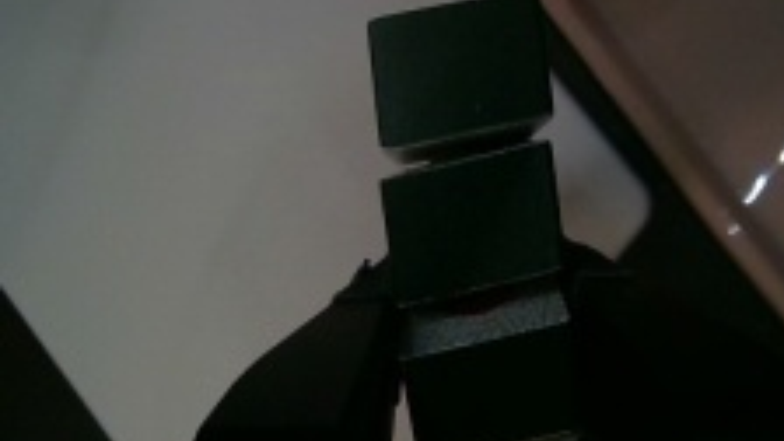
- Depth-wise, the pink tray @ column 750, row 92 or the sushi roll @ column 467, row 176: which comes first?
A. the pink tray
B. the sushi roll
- B.
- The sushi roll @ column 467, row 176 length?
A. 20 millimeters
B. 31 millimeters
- B.
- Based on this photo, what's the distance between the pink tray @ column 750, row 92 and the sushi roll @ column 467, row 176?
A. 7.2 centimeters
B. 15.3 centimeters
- B.
